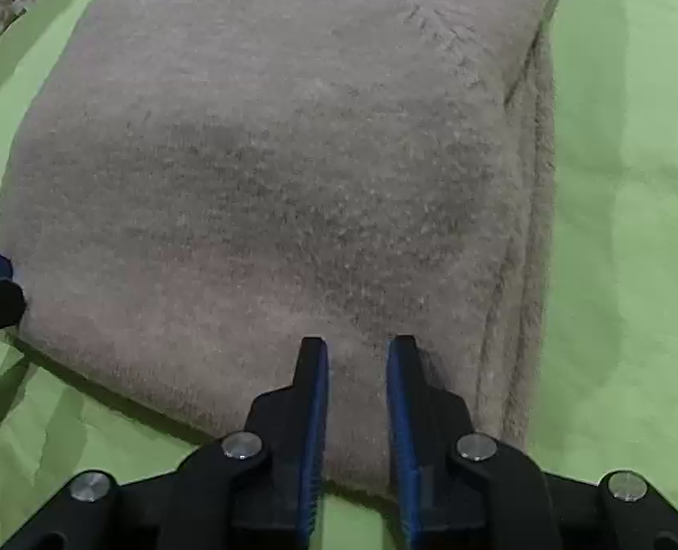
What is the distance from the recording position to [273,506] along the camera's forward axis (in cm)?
7.1

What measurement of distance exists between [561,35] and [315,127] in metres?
0.13

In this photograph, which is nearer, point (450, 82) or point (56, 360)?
point (450, 82)

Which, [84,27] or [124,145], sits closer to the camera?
[124,145]

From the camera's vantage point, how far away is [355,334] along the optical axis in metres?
0.12

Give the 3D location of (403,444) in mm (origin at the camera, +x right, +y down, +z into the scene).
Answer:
(11, 30, 84)

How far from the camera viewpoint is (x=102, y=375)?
0.15 meters

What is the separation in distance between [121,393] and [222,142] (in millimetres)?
89

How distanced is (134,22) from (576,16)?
0.19 metres

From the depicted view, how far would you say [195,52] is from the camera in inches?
5.94

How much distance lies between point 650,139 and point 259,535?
17.0 centimetres

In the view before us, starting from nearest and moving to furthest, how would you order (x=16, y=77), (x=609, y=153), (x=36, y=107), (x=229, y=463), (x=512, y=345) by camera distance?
(x=229, y=463) → (x=512, y=345) → (x=609, y=153) → (x=36, y=107) → (x=16, y=77)

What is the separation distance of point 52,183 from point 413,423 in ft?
0.53

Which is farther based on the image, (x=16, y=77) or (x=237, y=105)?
(x=16, y=77)

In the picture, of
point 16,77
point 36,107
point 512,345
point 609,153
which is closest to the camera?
point 512,345

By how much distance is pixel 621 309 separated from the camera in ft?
0.43

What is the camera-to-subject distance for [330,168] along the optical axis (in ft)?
0.42

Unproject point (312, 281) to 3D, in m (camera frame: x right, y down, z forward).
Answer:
(-0.007, 0.002, 0.129)

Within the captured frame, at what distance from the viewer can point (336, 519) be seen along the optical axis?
0.13 m

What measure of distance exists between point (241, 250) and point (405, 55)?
72 millimetres

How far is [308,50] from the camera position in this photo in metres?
0.14

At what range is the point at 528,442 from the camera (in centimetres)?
12.4

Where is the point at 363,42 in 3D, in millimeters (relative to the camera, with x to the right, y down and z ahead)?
(7, -68, 134)
